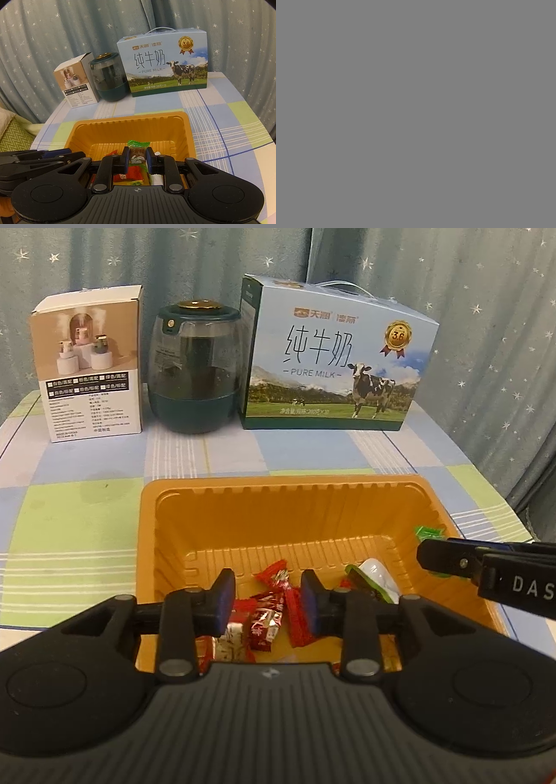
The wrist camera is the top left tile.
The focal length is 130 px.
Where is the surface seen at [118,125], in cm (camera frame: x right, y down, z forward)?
(-4.4, 1.4, 28.4)

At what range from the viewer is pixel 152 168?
92 millimetres

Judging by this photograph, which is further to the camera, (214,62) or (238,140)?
(214,62)

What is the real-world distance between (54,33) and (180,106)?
2.306 feet

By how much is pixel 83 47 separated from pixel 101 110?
1.189ft

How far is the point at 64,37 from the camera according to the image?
0.479 meters

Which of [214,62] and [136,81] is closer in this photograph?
[136,81]

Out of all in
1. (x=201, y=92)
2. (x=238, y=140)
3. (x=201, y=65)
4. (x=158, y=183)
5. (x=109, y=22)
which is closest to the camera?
(x=158, y=183)

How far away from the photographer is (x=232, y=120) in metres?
0.283

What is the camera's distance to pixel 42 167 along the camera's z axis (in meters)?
0.094

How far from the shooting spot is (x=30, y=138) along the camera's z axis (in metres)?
0.807

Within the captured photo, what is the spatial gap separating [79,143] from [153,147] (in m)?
0.181

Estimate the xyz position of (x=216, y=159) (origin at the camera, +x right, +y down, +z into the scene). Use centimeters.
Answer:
(16.8, 8.7, 22.9)

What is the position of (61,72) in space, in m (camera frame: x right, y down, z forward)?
(-0.282, -0.173, 0.392)

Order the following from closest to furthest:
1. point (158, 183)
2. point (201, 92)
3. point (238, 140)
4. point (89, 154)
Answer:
point (158, 183) < point (238, 140) < point (89, 154) < point (201, 92)

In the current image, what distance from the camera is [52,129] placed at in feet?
1.424

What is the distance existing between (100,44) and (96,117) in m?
0.393

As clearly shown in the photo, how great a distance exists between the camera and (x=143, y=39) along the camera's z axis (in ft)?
1.046

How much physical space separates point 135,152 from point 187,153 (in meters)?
0.107

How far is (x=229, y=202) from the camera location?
3.7 centimetres

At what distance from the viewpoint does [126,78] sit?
1.401 feet

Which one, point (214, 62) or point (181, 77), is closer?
point (181, 77)

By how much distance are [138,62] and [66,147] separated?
311 millimetres
